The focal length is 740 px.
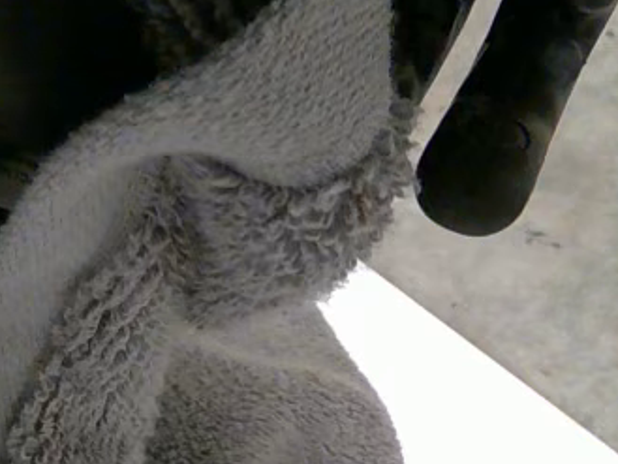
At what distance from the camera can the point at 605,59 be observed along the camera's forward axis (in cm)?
58.2

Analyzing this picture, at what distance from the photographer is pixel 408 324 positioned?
603 mm

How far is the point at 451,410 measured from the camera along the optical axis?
1.676 ft

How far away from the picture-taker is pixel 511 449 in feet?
1.697

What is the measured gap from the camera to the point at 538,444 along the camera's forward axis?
21.88 inches

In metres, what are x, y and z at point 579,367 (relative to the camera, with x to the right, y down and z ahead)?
(0.225, 0.114, 0.642)

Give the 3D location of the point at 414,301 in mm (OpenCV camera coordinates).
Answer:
(90, 61, 656)

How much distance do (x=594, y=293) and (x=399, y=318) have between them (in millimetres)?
163

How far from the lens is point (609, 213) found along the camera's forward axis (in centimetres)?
60.7

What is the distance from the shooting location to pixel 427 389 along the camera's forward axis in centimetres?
51.5

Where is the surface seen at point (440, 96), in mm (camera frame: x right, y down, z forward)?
(106, -110, 618)

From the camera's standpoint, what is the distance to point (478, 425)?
520 mm

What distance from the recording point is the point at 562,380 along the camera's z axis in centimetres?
64.7
